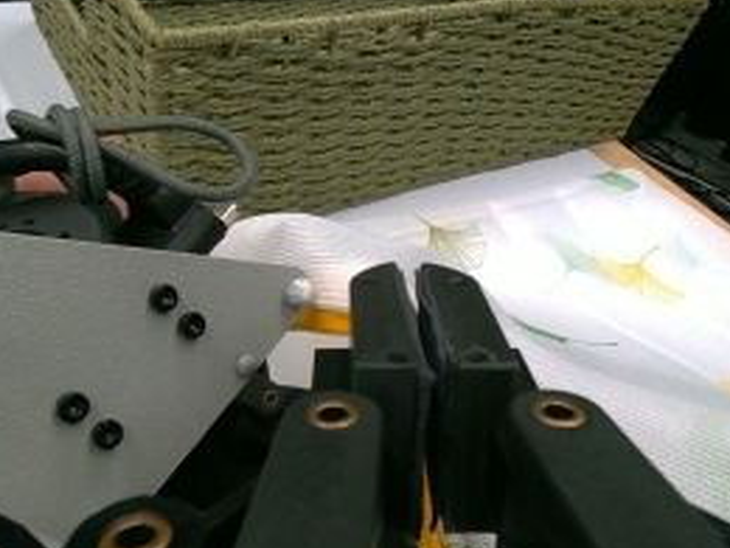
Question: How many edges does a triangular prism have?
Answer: Nine edges

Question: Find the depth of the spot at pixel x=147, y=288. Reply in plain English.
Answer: The range from the camera to the spot at pixel x=147, y=288 is 82 mm.

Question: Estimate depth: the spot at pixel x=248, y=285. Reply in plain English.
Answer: The z-distance from the camera to the spot at pixel x=248, y=285 is 94 mm.

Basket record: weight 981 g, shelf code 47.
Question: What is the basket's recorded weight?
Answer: The basket's recorded weight is 981 g.

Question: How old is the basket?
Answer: I can't tell the basket's age from the photo.

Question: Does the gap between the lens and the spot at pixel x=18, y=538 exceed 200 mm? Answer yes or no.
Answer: no

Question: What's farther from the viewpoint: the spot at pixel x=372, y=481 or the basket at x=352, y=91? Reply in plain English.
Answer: As for the spot at pixel x=372, y=481 and the basket at x=352, y=91, the farther away is the basket at x=352, y=91.

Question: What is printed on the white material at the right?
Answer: It has green and yellow fan-shaped leaves printed on it.

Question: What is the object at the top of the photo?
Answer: A woven basket

